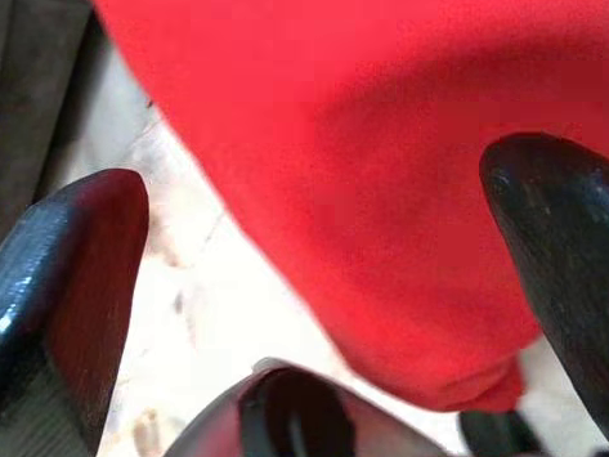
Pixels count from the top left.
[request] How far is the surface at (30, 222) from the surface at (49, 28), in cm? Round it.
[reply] 91 cm
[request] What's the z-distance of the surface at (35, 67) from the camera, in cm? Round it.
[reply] 84 cm
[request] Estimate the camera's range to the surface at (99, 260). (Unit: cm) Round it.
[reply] 7 cm
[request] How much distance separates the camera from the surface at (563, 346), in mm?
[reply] 83 mm
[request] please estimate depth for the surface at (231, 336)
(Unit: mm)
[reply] 806 mm
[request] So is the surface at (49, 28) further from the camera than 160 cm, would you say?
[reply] no
